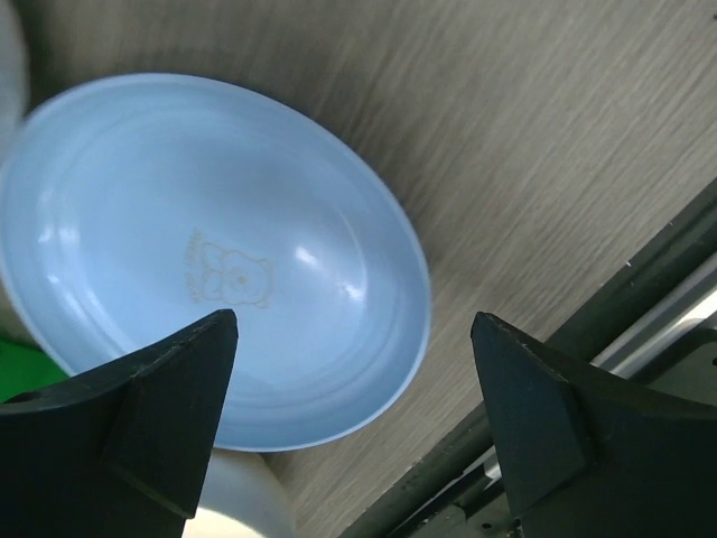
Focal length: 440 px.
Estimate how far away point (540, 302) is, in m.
0.217
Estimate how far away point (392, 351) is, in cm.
22.8
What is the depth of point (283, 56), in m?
0.171
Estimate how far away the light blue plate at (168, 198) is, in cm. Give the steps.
True size ≈ 19.4 cm
Edges: (10, 158), (420, 358)
Size in the image = sqrt((420 - 10)^2 + (358 - 158)^2) = 456 px
Depth = focal length * true size / size in the image = 440 * 19.4 / 456 = 18.7 cm
